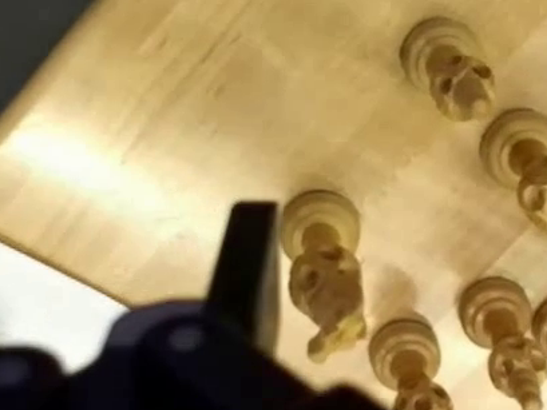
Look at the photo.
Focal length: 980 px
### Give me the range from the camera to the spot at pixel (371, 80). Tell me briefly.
Roughly 35.0 centimetres from the viewpoint.

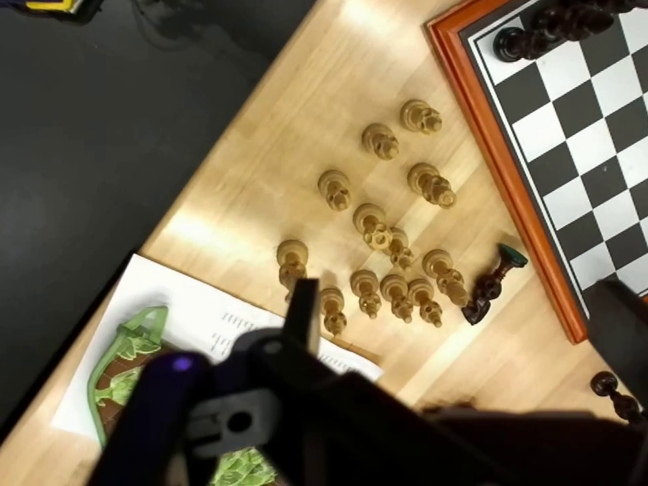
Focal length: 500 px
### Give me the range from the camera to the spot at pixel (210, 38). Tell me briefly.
Roughly 134.8 centimetres from the viewpoint.

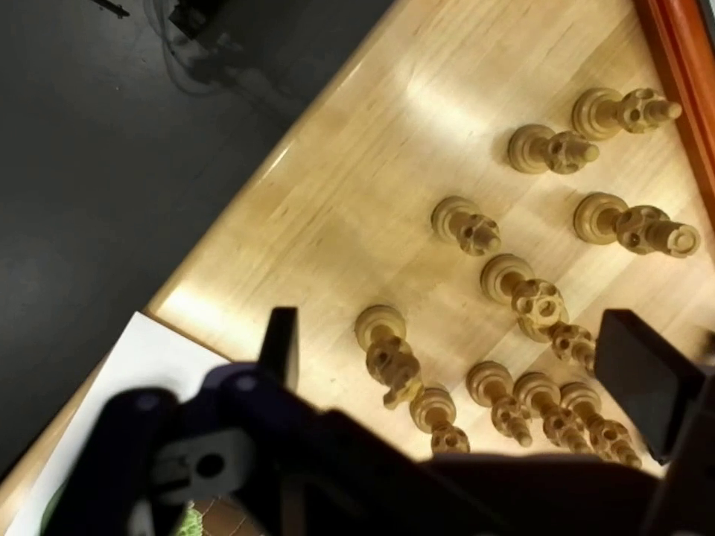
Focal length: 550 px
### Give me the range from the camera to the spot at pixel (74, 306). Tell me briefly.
Roughly 135.0 centimetres from the viewpoint.

